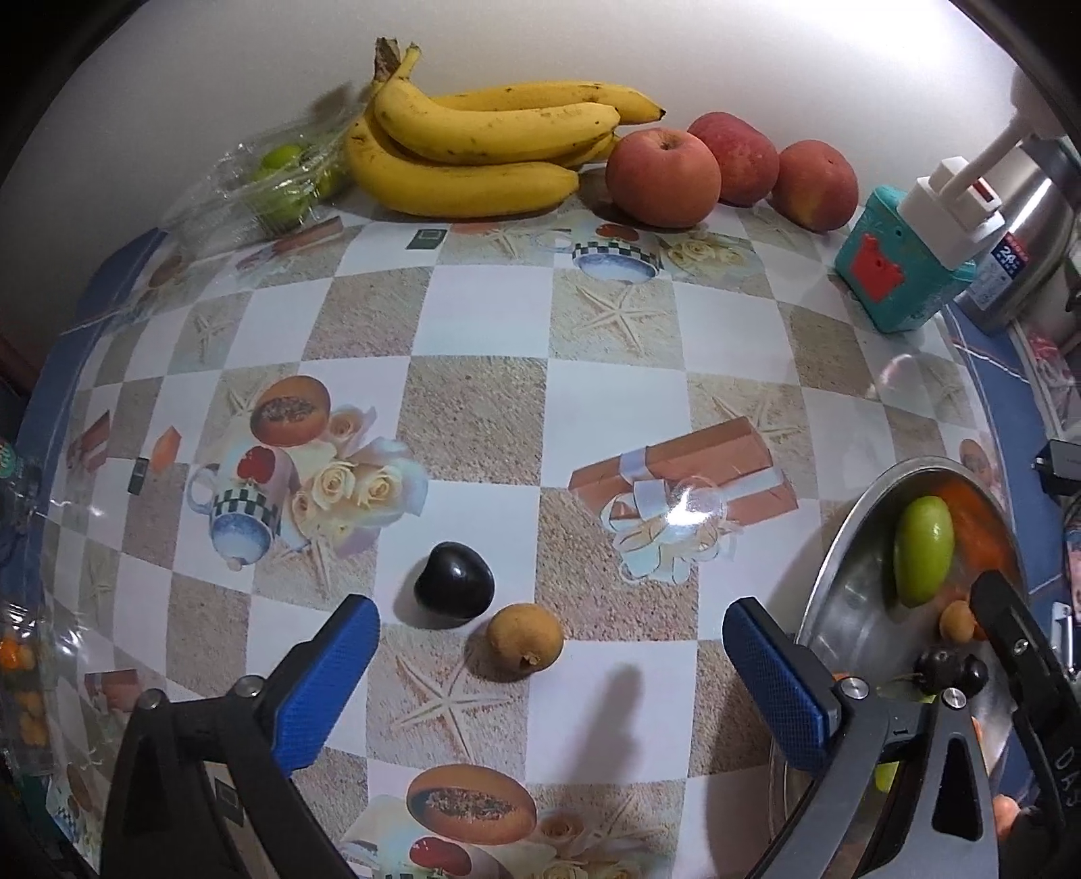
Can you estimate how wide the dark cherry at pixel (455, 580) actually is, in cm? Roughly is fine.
Approximately 3 cm
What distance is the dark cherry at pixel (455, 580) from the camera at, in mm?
Approximately 138 mm
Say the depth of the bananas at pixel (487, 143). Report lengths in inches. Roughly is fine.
Approximately 7 in
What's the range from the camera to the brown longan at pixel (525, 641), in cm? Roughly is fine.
Approximately 13 cm
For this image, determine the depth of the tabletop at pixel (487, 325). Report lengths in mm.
Approximately 195 mm
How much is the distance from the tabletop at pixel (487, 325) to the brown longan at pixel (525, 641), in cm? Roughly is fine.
Approximately 15 cm
